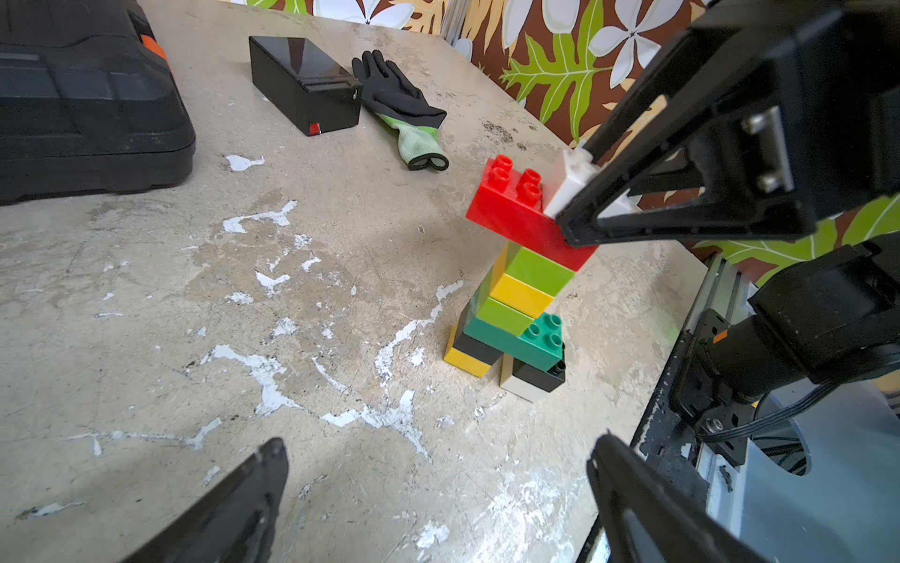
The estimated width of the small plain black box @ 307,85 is 0.079 metres.
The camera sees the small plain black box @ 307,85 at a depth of 0.307 metres.
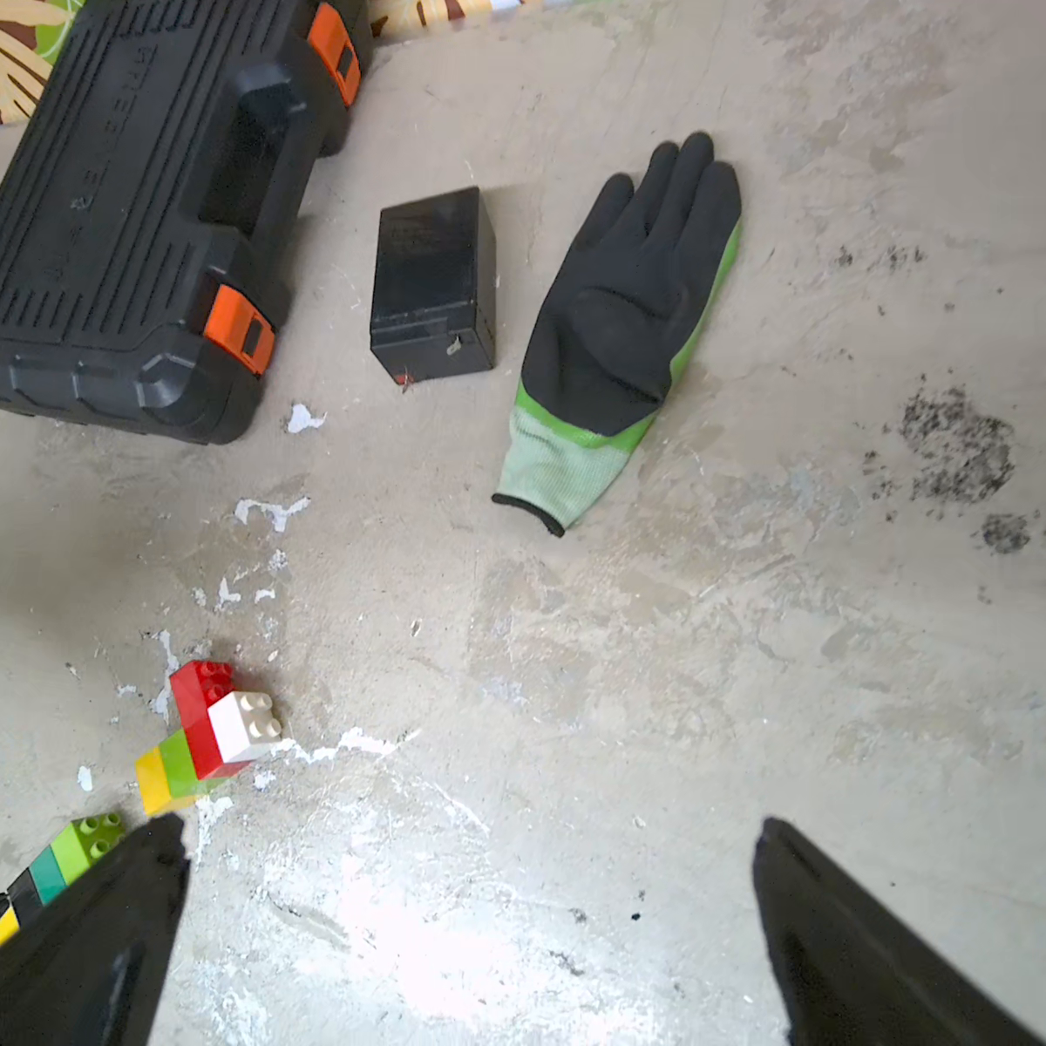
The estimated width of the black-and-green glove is 0.095 metres.
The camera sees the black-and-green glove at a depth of 0.350 metres.
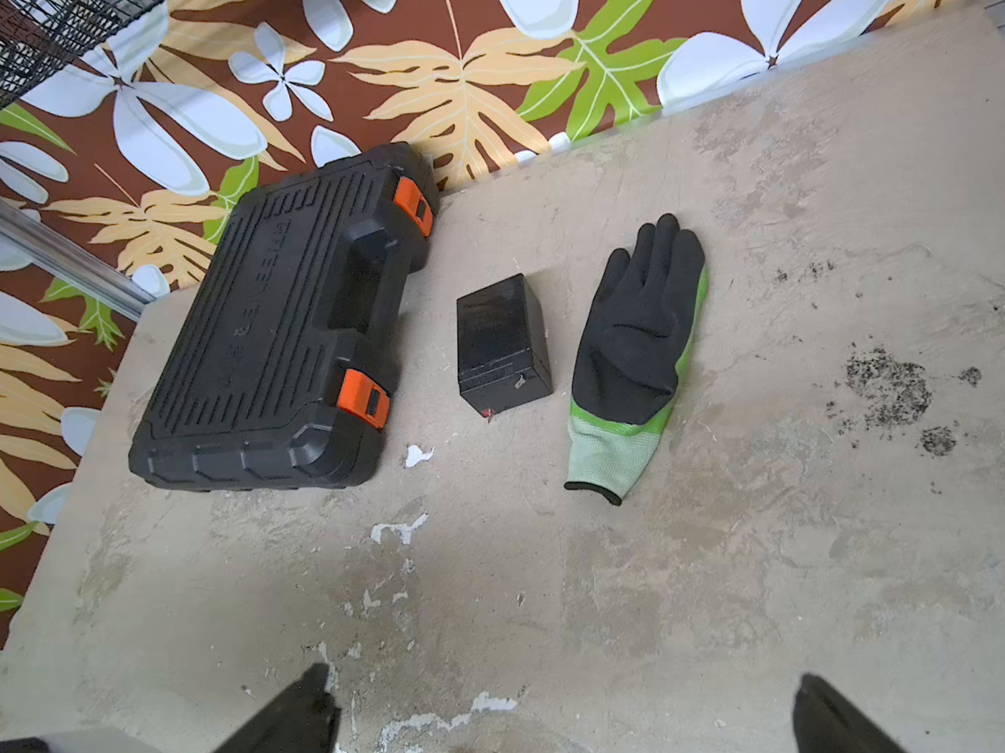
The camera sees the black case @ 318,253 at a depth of 0.508 metres.
